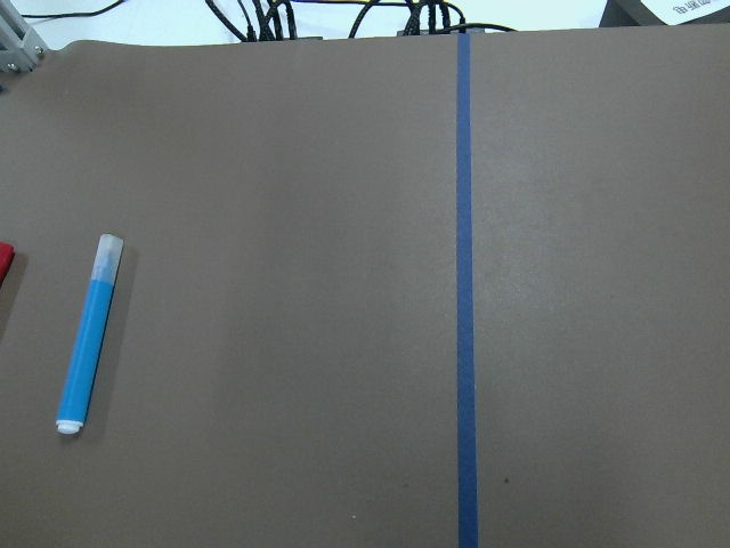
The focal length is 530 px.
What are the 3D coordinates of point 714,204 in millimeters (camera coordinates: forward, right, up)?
(345, 230, 44)

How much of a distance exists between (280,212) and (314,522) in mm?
203

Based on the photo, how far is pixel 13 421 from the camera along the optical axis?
0.329 m

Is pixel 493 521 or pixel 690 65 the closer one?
pixel 493 521

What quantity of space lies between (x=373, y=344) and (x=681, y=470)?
0.181m

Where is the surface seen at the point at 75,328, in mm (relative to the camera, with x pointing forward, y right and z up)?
(353, -194, -38)

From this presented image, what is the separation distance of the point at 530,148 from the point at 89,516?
0.368 m

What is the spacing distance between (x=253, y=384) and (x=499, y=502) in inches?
6.16

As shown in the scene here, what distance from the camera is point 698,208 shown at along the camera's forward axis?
0.345 m

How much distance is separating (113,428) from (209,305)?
94 millimetres

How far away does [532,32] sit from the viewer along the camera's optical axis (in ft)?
1.406

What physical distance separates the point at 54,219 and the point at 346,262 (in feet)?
0.745

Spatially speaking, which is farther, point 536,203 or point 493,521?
point 536,203

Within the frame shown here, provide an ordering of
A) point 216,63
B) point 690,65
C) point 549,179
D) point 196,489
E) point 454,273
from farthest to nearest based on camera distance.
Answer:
point 216,63 → point 690,65 → point 549,179 → point 454,273 → point 196,489

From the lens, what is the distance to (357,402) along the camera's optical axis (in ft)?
1.026

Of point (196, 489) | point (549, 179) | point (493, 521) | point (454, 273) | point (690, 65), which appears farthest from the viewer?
point (690, 65)

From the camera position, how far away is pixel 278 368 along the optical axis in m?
0.327

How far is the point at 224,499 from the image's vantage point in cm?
29.7

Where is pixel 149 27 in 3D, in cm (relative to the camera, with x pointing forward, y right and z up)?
(64.3, -26.4, 29.9)

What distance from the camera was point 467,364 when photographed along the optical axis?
0.316 meters

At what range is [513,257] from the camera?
343mm

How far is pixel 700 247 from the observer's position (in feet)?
1.093

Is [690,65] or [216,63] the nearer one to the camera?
[690,65]
